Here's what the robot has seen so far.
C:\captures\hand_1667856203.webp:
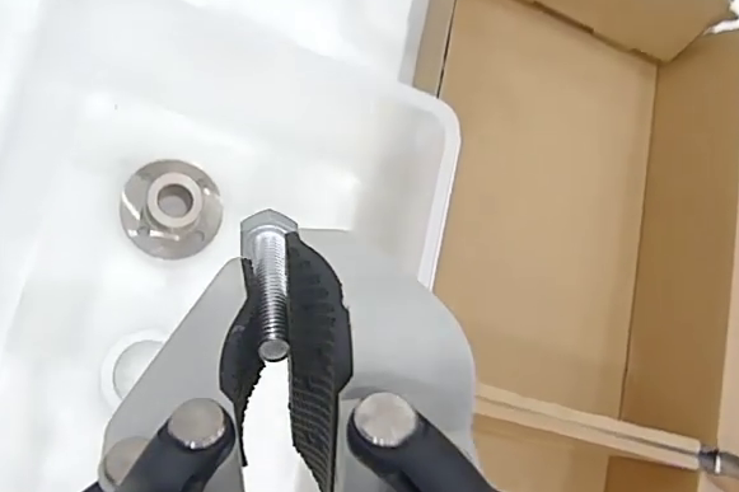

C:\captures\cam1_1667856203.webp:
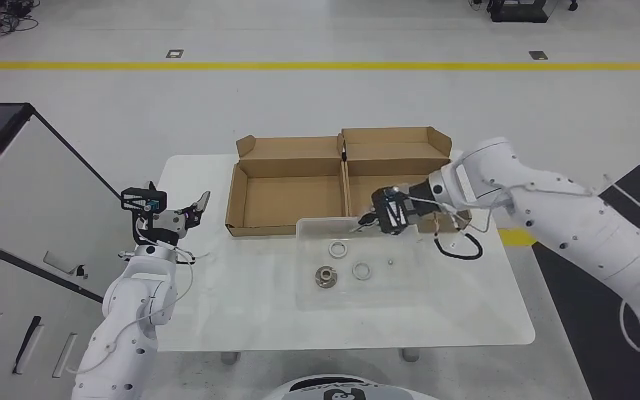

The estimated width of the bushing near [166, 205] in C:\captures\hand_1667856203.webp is 2.2 inches.
